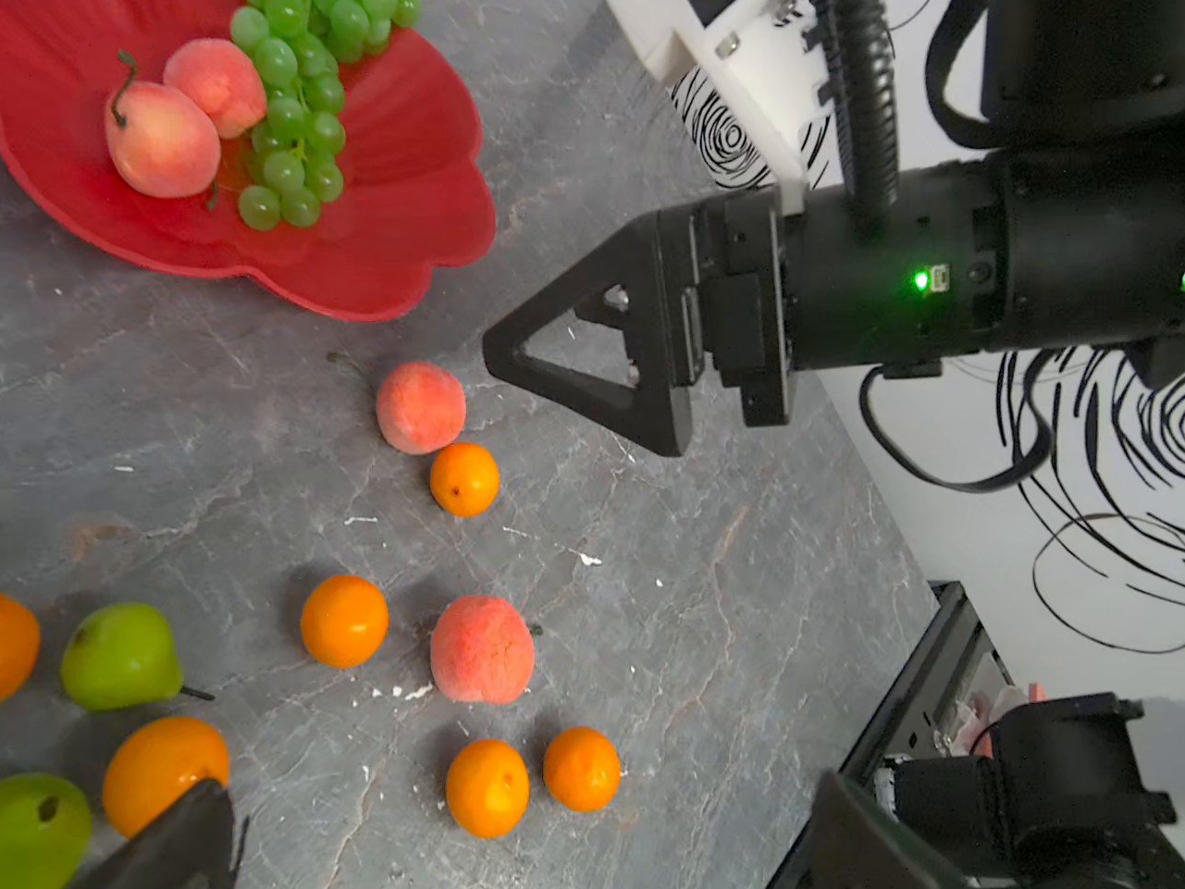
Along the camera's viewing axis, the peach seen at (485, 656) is 24.6 cm out.
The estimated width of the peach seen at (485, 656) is 4.1 cm.
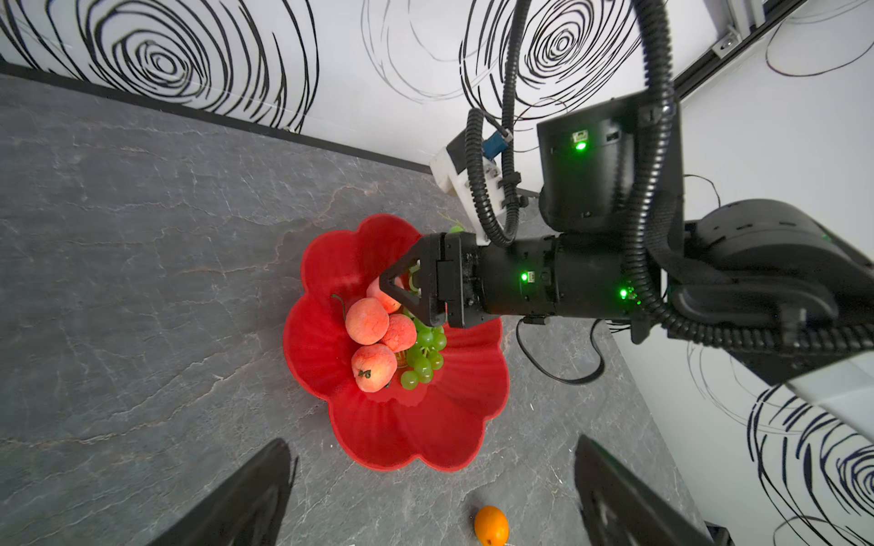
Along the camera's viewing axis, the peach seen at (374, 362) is 28.6 cm out.
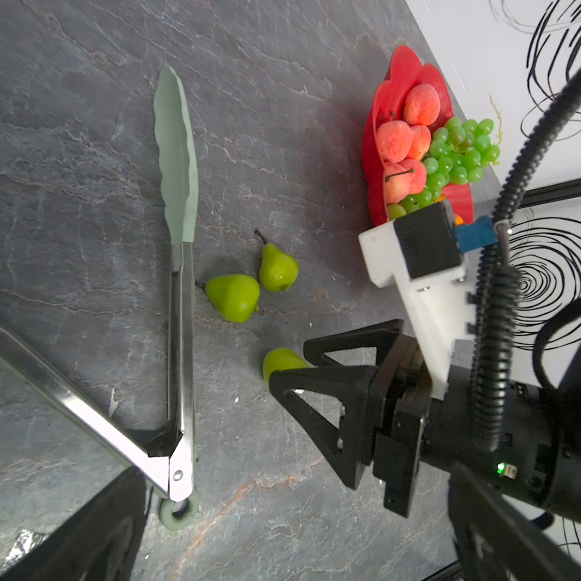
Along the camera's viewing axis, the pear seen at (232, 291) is 20.7 cm out.
